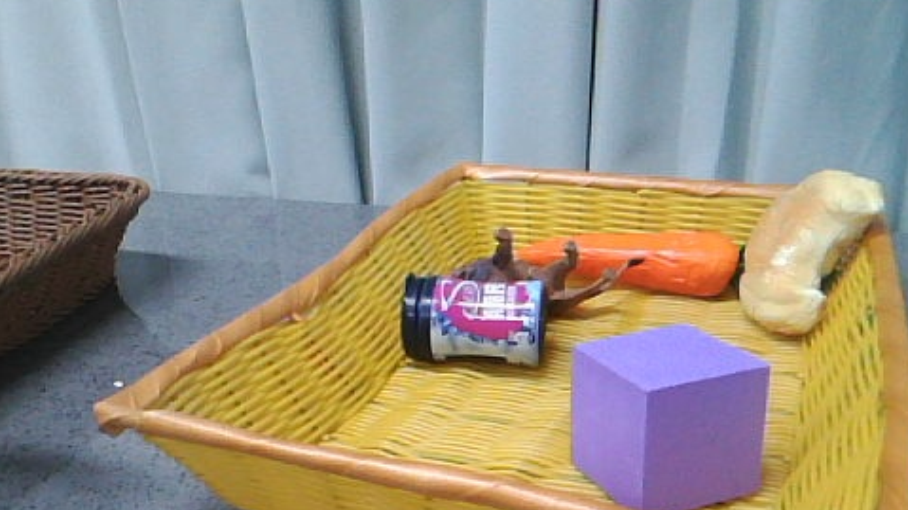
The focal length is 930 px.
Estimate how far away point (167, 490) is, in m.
0.45
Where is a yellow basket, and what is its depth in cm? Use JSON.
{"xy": [347, 476], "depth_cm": 32.7}
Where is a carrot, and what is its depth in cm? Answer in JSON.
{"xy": [681, 262], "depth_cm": 59.2}
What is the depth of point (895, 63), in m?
0.68
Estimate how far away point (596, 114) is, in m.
0.73
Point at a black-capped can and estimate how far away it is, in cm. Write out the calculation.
Location: (454, 319)
Opposite edges: (402, 317), (544, 324)
Size in the image = √((544 - 402)² + (324 - 317)²) = 142 px
Real size ≈ 7.9 cm
Distance from the camera = focal length · real size / size in the image = 930 · 7.9 / 142 = 51.7 cm
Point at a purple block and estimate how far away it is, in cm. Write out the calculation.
Location: (668, 397)
Opposite edges: (573, 418), (764, 418)
Size in the image = 764 - 573 = 191 px
Real size ≈ 8.1 cm
Distance from the camera = focal length · real size / size in the image = 930 · 8.1 / 191 = 39.4 cm
